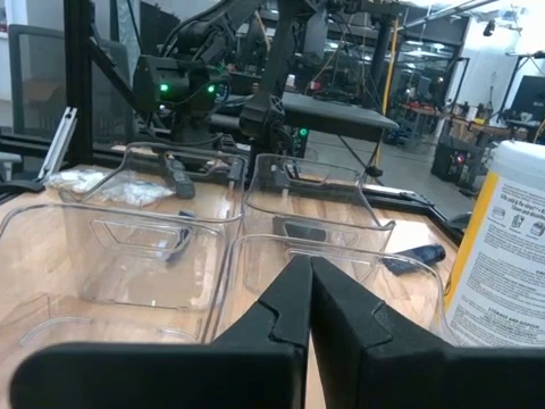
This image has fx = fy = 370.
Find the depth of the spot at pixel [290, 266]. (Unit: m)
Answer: roughly 0.096 metres
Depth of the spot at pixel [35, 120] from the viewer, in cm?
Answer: roughly 150.9 centimetres
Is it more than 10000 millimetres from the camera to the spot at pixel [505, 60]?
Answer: no
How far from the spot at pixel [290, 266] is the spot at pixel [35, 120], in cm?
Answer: roughly 174.9 centimetres
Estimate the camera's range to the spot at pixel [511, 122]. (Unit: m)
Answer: roughly 4.301 metres
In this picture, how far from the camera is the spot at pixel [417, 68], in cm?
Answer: roughly 515.0 centimetres
